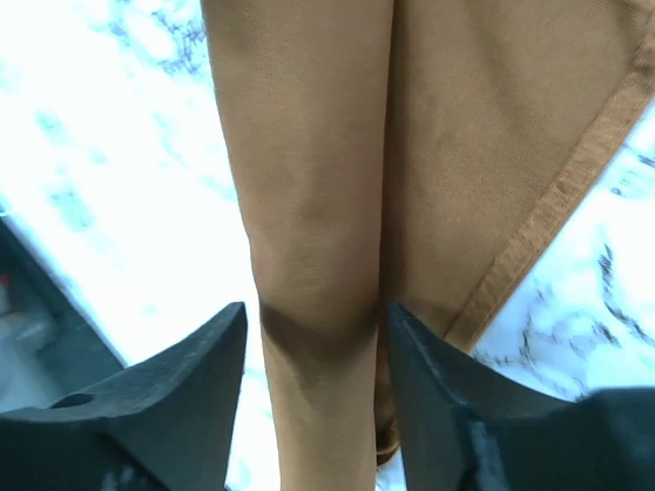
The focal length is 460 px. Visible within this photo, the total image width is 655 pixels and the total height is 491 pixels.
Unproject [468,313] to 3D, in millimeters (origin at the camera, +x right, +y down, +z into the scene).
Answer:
(45, 22, 146)

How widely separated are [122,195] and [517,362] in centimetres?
20.2

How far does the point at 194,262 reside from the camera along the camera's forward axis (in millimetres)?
222

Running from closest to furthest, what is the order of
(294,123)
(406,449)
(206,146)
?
(406,449) → (294,123) → (206,146)

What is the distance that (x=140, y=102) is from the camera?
20.7 centimetres

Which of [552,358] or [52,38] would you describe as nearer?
[552,358]

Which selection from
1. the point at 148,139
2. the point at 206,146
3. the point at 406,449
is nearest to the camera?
the point at 406,449

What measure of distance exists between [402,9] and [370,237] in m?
0.065

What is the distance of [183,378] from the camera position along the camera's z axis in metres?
0.086

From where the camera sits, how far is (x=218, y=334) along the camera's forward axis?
114 millimetres

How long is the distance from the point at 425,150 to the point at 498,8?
0.135 feet

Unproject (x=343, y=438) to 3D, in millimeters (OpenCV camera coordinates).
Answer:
(6, 68, 160)

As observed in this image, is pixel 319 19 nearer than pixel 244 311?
Yes

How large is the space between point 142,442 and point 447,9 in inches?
4.81

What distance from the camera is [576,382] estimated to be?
5.24 inches

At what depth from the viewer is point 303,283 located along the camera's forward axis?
0.459 ft

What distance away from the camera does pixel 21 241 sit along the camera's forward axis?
1.091 ft

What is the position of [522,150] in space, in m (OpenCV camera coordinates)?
(0.052, -0.025, 0.122)

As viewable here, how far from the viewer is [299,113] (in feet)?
0.403

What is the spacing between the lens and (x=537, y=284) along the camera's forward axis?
13.1 centimetres

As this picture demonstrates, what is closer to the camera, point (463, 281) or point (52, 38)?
point (463, 281)

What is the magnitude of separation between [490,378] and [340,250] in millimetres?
63

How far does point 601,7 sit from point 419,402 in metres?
0.097
